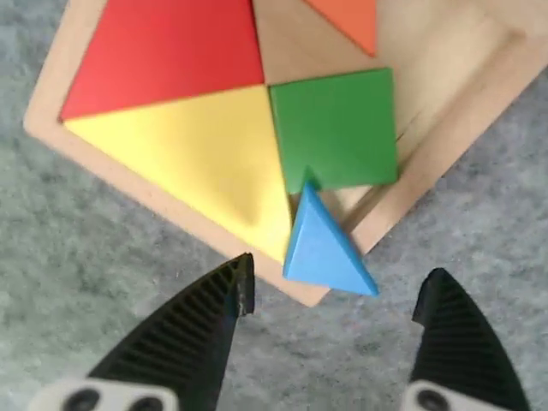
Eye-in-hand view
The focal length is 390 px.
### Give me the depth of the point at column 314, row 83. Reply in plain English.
It's 13.4 centimetres away.

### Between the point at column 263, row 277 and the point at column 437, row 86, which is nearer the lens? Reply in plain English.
Pretty sure it's the point at column 437, row 86.

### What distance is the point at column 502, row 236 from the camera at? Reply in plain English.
Somewhere near 14.9 centimetres.

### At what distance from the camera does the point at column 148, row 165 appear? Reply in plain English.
Roughly 16.2 centimetres from the viewpoint.

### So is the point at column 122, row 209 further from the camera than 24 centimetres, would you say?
No

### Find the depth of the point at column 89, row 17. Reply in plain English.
14.1 centimetres from the camera.

